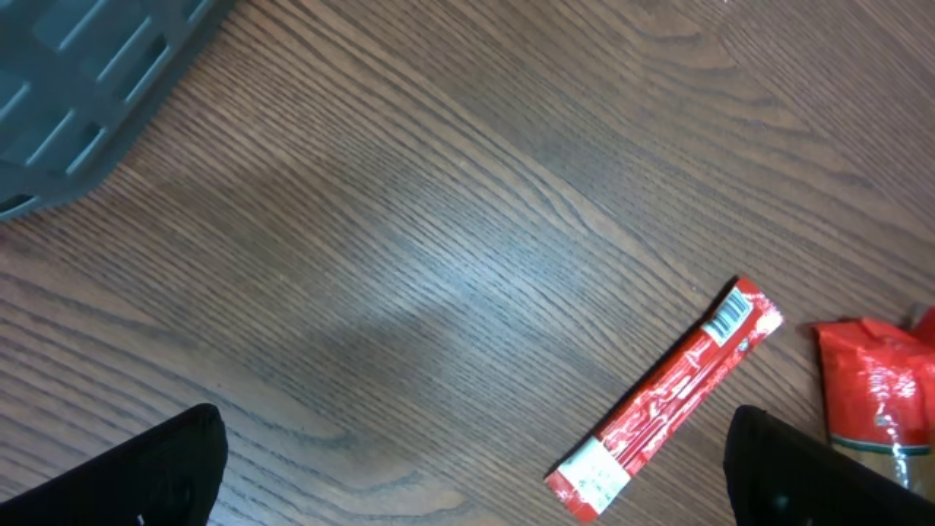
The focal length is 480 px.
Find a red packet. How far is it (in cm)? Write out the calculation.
Position in the image: (592, 475)
Endpoints: (645, 381), (684, 419)
Size in pixels = √((684 - 645)² + (419 - 381)²) = 54 px
Actual size ≈ 2.8 cm
Depth = focal length · actual size / size in pixels = 480 · 2.8 / 54 = 24.9 cm
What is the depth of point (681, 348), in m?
0.253
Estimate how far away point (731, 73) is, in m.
0.271
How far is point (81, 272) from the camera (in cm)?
19.7
